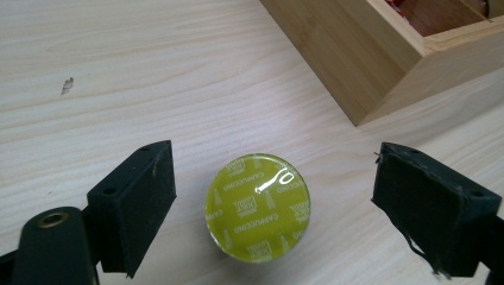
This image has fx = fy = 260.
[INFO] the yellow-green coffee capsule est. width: 50 millimeters
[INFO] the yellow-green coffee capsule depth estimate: 119 millimeters
